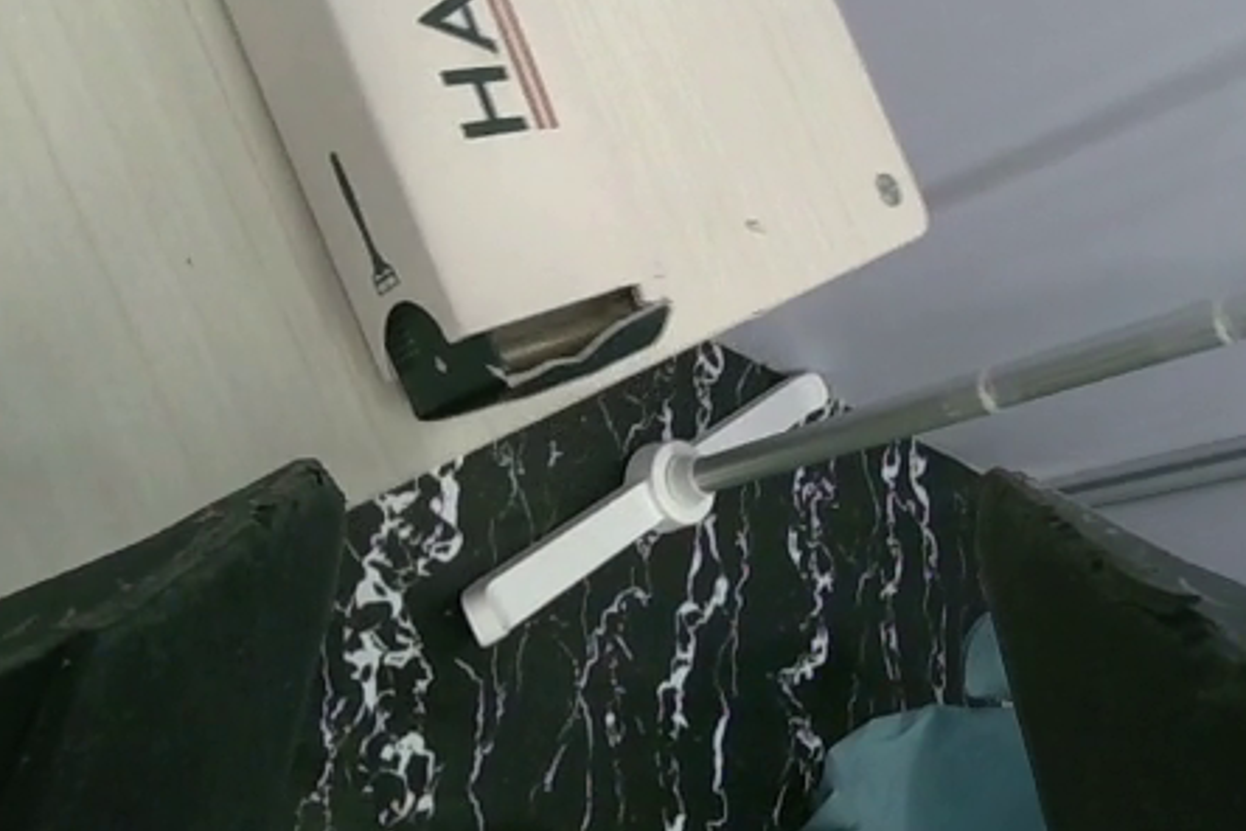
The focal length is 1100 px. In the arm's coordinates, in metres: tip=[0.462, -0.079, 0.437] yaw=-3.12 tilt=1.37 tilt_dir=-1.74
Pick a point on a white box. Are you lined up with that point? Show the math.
White box: pixel (573, 102)
Where the gripper would land, going straight down: (372, 586)
Offset right in the picture ≈ 0.012 m
Offset up in the picture ≈ 0.096 m
Picture right, in the arm's axes = (cos(yaw), sin(yaw)) = (cos(-3.12), sin(-3.12)) = (-1.000, -0.022)
Picture up, in the arm's axes = (-sin(yaw), cos(yaw)) = (0.022, -1.000)
Move = offset right × picture right + offset up × picture up = 0.012 × (-1.000, -0.022) + 0.096 × (0.022, -1.000) = (-0.010, -0.096) m
New position = tip + move = (0.462, -0.079) + (-0.010, -0.096) = (0.452, -0.175) m
Length of the move = √((-0.010)² + (-0.096)²) = 0.097 m
Lined up (within 0.02 m)? 0.097 ≥ 0.02, so no
